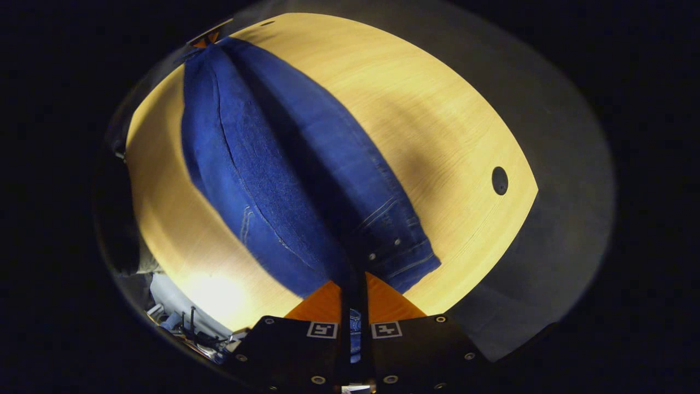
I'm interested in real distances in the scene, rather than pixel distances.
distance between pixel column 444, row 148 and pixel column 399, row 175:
8.5 cm.
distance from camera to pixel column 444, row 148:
20.2 cm.
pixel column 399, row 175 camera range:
19.5 cm.
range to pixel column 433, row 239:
20.4 cm.
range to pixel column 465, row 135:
20.6 cm.
